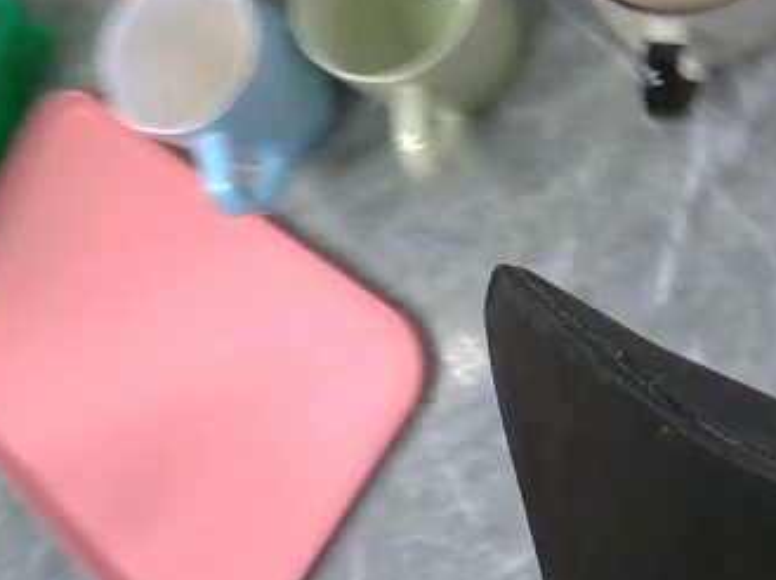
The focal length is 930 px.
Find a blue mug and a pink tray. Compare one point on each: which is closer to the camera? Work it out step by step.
Blue mug: at (204, 69), depth ≈ 43.0 cm
Pink tray: at (189, 394), depth ≈ 51.6 cm
Depths: 43.0 < 51.6
Closer: blue mug
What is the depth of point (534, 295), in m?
0.125
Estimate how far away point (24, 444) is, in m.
0.567
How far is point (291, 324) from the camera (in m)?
0.492
